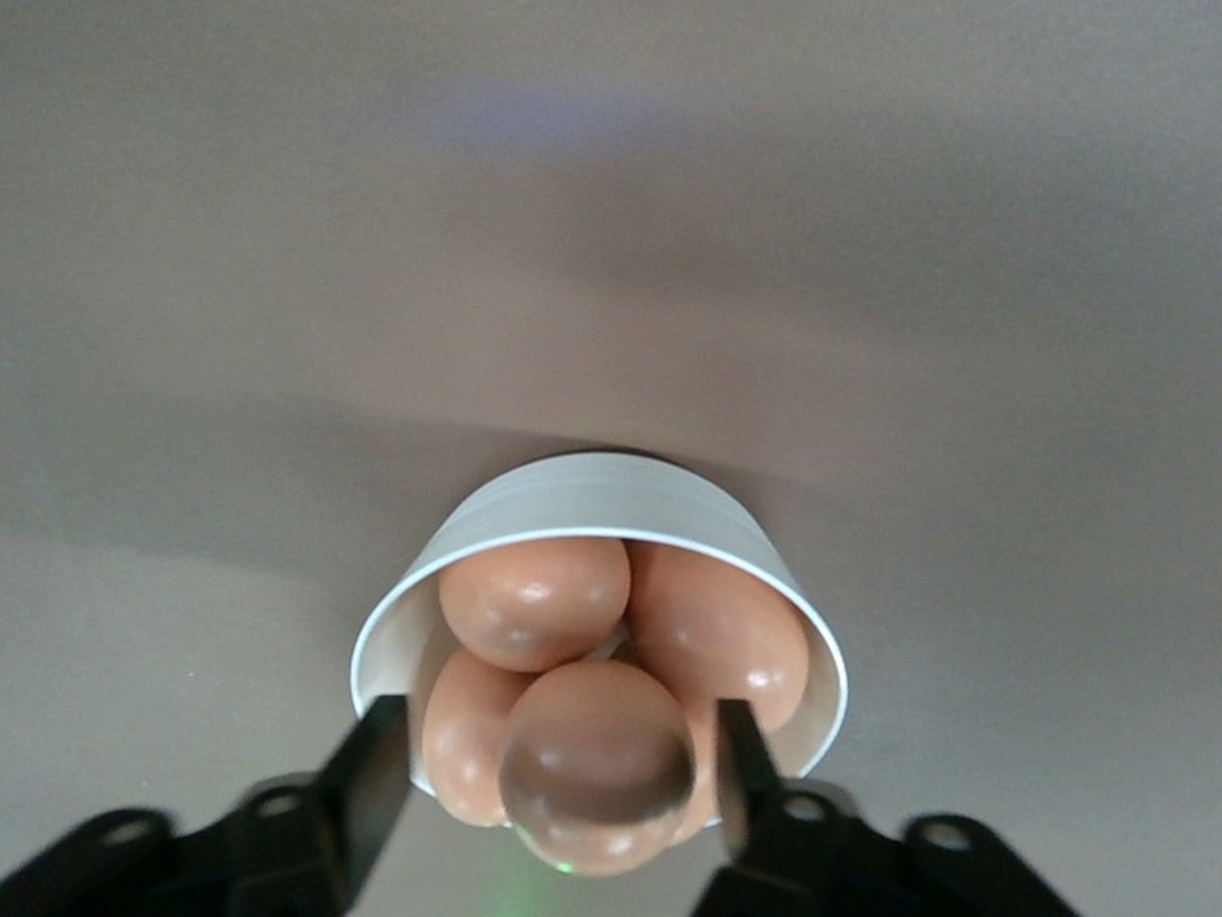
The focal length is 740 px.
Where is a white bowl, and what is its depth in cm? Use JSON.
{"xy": [613, 495], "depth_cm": 16.0}
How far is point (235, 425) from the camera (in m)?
0.185
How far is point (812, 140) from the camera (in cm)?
14.4
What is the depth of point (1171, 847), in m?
0.290
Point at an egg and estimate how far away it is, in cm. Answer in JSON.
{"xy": [527, 606], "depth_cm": 15.7}
